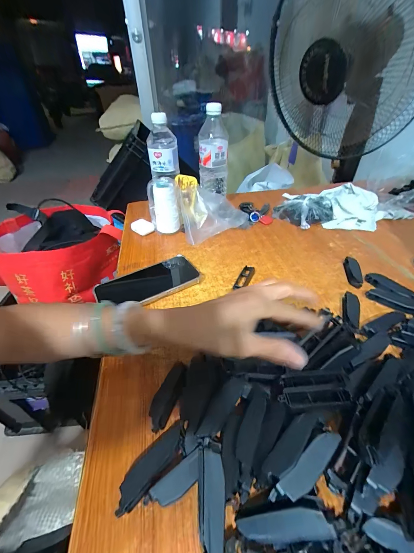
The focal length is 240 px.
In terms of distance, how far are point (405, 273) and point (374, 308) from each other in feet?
0.420

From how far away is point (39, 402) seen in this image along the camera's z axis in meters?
0.688

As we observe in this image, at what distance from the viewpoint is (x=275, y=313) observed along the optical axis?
225mm

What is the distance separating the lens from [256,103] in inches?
77.26

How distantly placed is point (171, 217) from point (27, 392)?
1.839 feet

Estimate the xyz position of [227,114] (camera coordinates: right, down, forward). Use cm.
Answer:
(14.9, -117.4, 177.5)

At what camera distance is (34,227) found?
671 millimetres

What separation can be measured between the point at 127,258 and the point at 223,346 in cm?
33.9

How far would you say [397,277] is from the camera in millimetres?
420

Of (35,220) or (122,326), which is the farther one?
(35,220)

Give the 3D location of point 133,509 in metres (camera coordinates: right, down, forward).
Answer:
(-0.060, 0.190, 0.200)

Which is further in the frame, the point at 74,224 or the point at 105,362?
the point at 74,224

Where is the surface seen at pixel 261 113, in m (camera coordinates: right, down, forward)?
(0.461, -1.369, 2.056)

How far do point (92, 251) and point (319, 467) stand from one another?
592 millimetres

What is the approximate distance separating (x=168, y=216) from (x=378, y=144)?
1.896 ft

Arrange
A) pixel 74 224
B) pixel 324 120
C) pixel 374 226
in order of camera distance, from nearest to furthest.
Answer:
pixel 374 226, pixel 74 224, pixel 324 120

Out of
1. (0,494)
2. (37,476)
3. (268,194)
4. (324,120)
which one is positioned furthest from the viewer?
(324,120)

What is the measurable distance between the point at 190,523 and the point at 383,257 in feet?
1.639

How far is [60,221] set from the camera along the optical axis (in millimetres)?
660

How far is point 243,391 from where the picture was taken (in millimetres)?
255

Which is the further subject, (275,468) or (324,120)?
(324,120)

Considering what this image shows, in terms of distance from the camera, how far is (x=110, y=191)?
1.029m

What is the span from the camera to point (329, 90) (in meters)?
0.628
